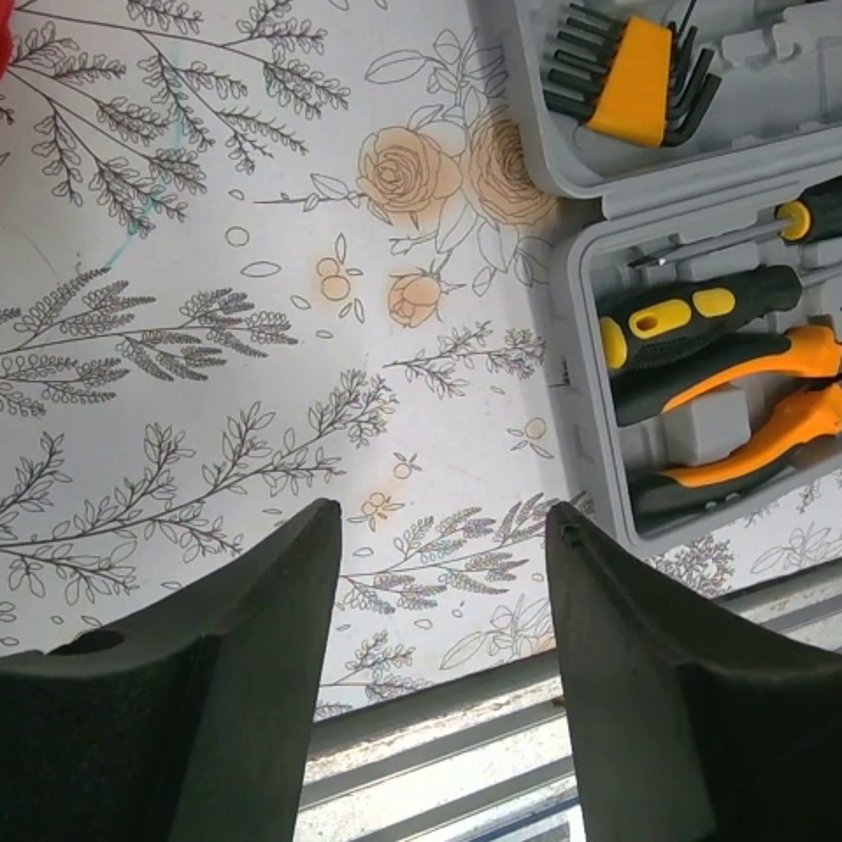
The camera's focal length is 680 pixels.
**Question:** If I tell a helper to swap the orange-handled pliers near column 804, row 360 with the hex keys near column 628, row 81, in which direction would they carry the orange-handled pliers near column 804, row 360 across the image, right or left?
(A) right
(B) left
**Answer:** B

**Question:** To measure how far the orange-handled pliers near column 804, row 360 is from the gripper, holding the tape's zero end at the orange-handled pliers near column 804, row 360, which way would the tape run as seen from the camera, left or right?
(A) left
(B) right
**Answer:** A

